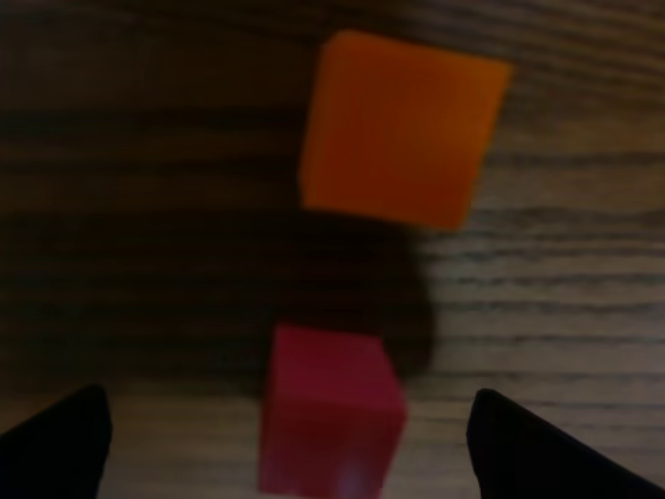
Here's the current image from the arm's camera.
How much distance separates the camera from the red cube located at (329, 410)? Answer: 8.2 cm
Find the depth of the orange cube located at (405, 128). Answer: 6.7 cm
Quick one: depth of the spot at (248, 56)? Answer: 8.6 cm
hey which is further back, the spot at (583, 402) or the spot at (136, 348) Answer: The spot at (583, 402)
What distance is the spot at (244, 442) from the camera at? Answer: 11.6 cm
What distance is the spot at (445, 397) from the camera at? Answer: 11.9 cm
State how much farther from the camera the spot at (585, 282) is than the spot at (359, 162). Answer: 4.5 cm
